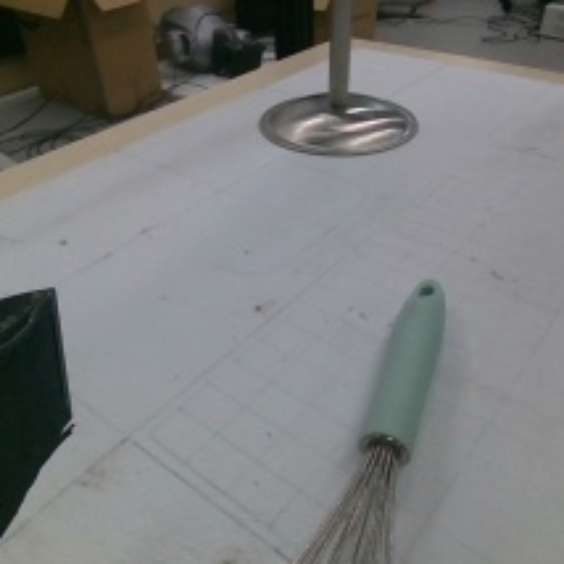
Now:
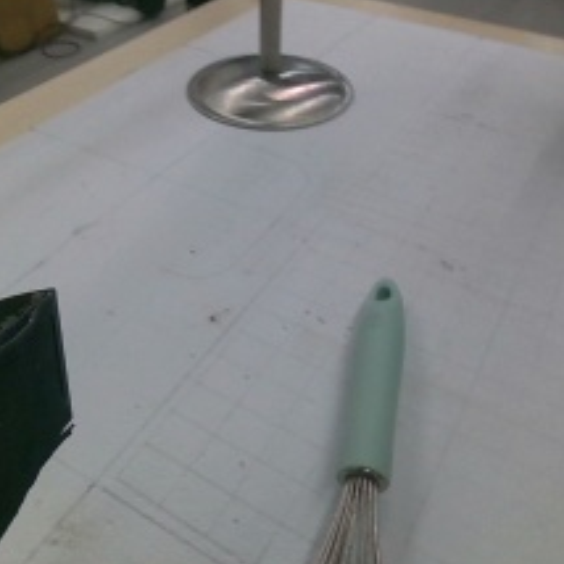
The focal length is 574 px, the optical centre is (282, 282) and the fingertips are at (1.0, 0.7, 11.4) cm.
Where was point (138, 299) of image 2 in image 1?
[190, 288]
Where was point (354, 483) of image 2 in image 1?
[372, 453]
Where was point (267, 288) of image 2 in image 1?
[314, 286]
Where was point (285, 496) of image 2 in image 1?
[308, 467]
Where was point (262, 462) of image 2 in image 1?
[289, 434]
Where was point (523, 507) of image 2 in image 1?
[557, 500]
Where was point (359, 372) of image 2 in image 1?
[392, 358]
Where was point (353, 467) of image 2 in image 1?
[373, 435]
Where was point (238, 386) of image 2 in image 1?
[274, 367]
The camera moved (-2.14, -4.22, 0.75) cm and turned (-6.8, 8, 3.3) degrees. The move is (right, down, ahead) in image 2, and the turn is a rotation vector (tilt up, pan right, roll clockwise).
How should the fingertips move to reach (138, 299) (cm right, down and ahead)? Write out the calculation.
Same point in image 1: (190, 288)
Lens distortion: small
With the camera's turn undone = (190, 288) rotated by (6.8, -8, -3.3) degrees = (103, 227)
Disparity in y = 227 − 299 = -72 px
Pixels from centre = 227 − 282 = -55 px
Depth = (focal length × move down − pixels from centre × move ahead) ÷ disparity = (574 × (-4.22) − (-55) × 0.75) ÷ (-72) = (-2422.28 − (-41.25)) ÷ (-72) = -2381.03 ÷ (-72) = 33.1 cm
Right of the camera = (x − centre x) × depth ÷ focal length = (138 − 282) × 33.1 ÷ 574 = -8.3 cm
Down from the camera = (y − centre y) × depth ÷ focal length = (299 − 282) × 33.1 ÷ 574 = 1.0 cm
From the fingertips = (right, down, depth) − fingertips = (-8.3, 1.0, 33.1) − (1.0, 0.7, 11.4) = (-9.3, 0.3, 21.7) cm
Between the fingers? no
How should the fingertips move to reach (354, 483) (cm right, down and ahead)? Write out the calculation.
Same point in image 1: (372, 453)
Lens distortion: small
With the camera's turn undone = (372, 453) rotated by (6.8, -8, -3.3) degrees = (297, 376)
Disparity in y = 376 − 483 = -107 px
Pixels from centre = 376 − 282 = 94 px
Depth = (focal length × move down − pixels from centre × move ahead) ÷ disparity = (574 × (-4.22) − 94 × 0.75) ÷ (-107) = (-2422.28 − 70.5) ÷ (-107) = -2492.78 ÷ (-107) = 23.3 cm
Right of the camera = (x − centre x) × depth ÷ focal length = (354 − 282) × 23.3 ÷ 574 = 2.9 cm
Down from the camera = (y − centre y) × depth ÷ focal length = (483 − 282) × 23.3 ÷ 574 = 8.2 cm
From the fingertips = (right, down, depth) − fingertips = (2.9, 8.2, 23.3) − (1.0, 0.7, 11.4) = (1.9, 7.5, 11.9) cm
Between the fingers? no
